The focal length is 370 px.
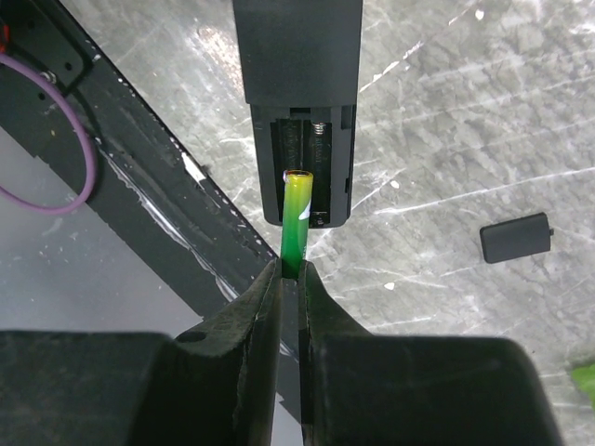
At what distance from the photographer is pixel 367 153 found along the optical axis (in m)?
0.32

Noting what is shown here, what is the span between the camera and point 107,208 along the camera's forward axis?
0.36 metres

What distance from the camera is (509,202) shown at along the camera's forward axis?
1.057ft

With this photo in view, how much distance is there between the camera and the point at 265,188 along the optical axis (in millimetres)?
149

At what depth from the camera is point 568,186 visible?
1.021 feet

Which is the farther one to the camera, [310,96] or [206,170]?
[206,170]

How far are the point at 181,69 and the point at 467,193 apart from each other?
0.27 m

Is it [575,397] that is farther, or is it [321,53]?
[575,397]

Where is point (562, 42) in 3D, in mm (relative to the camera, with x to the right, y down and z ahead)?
(193, -134, 270)

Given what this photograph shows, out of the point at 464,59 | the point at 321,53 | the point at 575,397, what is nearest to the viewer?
the point at 321,53

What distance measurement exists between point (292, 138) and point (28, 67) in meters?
0.30

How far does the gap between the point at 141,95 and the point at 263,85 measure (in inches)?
9.76

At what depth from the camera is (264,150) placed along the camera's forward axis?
137 mm

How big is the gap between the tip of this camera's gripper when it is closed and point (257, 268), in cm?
23.2

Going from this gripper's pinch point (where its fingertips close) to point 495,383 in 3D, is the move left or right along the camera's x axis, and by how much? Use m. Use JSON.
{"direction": "right", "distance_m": 0.022}

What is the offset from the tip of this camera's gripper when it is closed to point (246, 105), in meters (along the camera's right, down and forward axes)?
(-0.044, -0.118, 0.164)

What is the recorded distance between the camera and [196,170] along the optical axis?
1.118ft

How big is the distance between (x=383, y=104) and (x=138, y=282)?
12.12 inches

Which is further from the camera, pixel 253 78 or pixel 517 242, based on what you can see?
pixel 517 242

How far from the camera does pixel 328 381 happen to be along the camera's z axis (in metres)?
0.03

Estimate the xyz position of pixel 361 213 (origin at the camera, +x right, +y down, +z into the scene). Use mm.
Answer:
(53, -7, 341)

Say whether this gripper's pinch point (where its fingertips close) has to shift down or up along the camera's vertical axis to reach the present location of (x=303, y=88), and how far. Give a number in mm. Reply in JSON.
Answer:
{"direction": "up", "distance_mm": 61}

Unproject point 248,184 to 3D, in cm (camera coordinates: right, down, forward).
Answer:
(-5.2, -3.4, 34.1)

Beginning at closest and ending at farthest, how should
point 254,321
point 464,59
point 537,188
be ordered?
1. point 254,321
2. point 464,59
3. point 537,188

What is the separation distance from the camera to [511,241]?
331 millimetres

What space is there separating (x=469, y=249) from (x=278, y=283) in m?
0.28

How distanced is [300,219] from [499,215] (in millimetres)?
261
